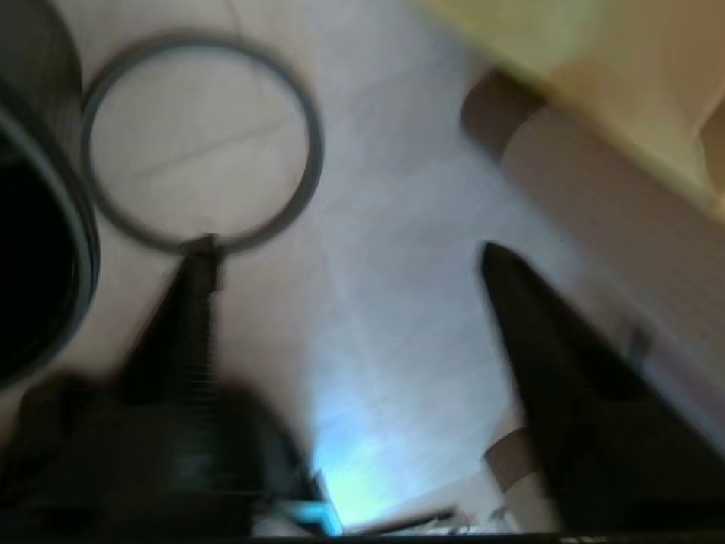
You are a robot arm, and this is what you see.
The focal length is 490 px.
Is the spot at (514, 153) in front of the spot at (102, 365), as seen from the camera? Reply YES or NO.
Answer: YES.
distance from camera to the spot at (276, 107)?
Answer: 52 centimetres.
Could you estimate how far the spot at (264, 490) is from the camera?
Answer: 62 centimetres.
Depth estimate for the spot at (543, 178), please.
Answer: 48 centimetres.
